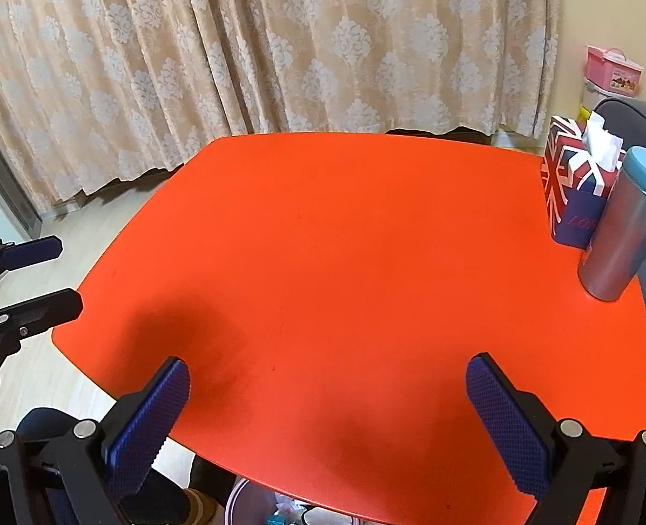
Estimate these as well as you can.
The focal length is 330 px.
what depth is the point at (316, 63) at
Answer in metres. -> 1.059 m.
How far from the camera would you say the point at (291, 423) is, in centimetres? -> 25.0 cm.
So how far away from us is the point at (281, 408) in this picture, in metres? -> 0.261 m.
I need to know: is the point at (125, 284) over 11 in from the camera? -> Yes.
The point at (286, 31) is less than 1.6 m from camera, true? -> Yes.
